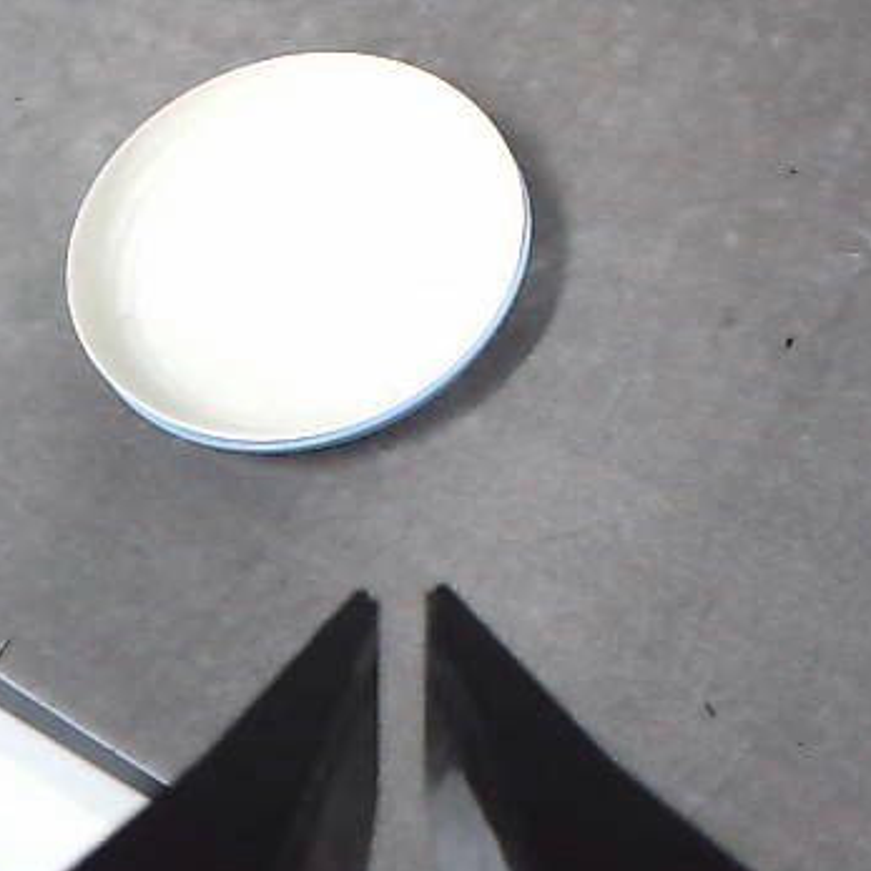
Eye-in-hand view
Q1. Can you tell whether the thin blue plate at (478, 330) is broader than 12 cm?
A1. Yes

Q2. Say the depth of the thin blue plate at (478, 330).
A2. Roughly 44.8 cm from the viewpoint.

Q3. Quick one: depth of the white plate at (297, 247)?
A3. 51.2 cm, roughly.

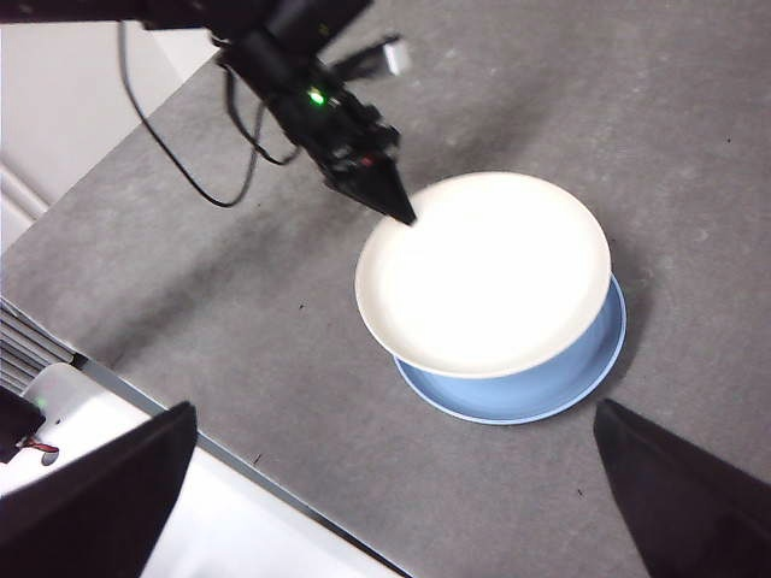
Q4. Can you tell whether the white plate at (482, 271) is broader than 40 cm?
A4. No

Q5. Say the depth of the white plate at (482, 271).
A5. Roughly 44.1 cm from the viewpoint.

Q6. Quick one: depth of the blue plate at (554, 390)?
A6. 43.6 cm, roughly.

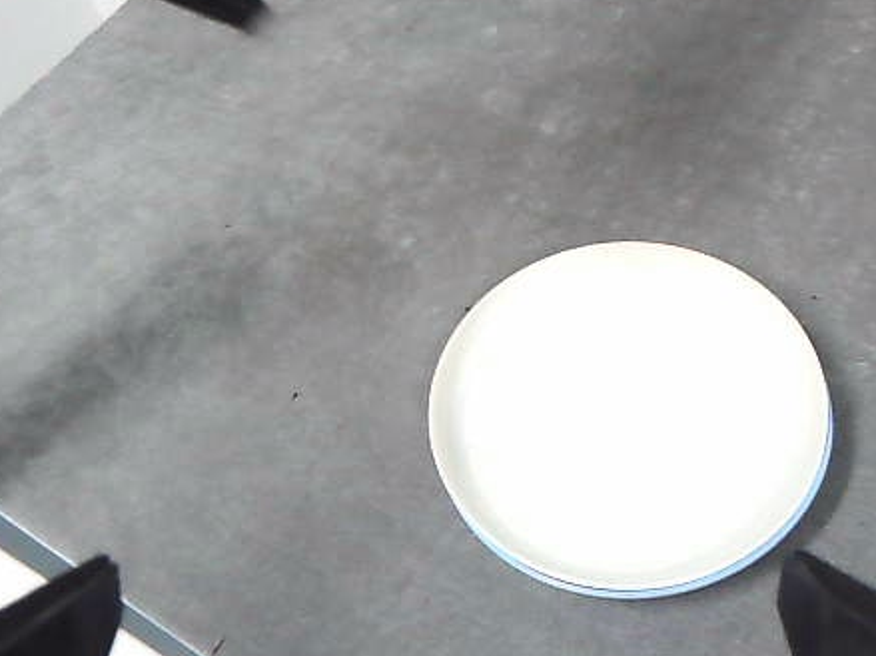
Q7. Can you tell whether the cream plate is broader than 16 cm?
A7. Yes

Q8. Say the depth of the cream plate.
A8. Roughly 48.8 cm from the viewpoint.

